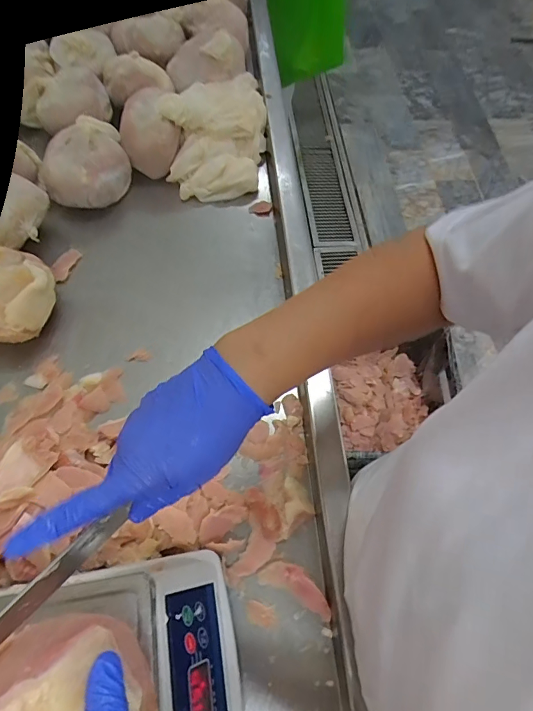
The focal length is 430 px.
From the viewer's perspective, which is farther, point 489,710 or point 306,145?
point 306,145

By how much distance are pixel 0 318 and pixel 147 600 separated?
39.7cm

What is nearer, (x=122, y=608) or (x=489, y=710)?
(x=489, y=710)

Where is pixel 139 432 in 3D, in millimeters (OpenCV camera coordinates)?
(-83, 50, 279)

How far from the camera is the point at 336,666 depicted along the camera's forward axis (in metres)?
0.45

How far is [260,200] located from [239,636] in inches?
25.04

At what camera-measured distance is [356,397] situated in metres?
1.03

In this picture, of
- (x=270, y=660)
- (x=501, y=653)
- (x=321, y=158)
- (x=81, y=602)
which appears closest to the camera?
(x=501, y=653)

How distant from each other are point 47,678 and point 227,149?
0.74m

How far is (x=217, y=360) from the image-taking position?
28.2 cm

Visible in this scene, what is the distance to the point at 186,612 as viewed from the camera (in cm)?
40.0

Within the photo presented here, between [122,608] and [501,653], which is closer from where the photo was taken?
[501,653]

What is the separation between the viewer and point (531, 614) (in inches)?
6.94

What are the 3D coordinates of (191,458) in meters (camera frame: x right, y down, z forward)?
(-0.048, 0.065, 0.269)

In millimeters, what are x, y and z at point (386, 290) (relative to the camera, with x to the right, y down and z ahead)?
(90, -49, 320)

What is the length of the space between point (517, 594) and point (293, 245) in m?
0.53

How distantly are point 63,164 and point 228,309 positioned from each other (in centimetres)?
35.0

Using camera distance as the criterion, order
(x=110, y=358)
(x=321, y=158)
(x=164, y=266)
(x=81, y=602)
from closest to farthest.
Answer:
(x=81, y=602)
(x=110, y=358)
(x=164, y=266)
(x=321, y=158)

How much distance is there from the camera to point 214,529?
0.50m

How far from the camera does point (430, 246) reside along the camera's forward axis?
12.65 inches

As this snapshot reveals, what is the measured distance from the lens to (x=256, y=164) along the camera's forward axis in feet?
2.47

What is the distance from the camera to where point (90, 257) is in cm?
69.6

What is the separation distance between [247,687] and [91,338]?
0.48 m
